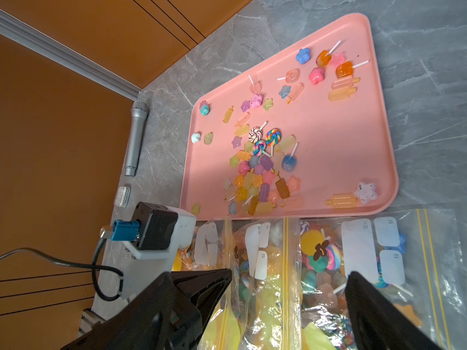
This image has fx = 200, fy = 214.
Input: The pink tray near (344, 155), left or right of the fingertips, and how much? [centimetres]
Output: 10.6 cm right
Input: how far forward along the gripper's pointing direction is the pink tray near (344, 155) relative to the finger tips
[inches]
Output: 6.7 in
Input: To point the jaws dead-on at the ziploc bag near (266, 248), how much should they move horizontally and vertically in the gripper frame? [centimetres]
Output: 0.7 cm right, then 8.6 cm down
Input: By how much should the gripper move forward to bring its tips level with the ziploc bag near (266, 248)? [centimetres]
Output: 10.1 cm
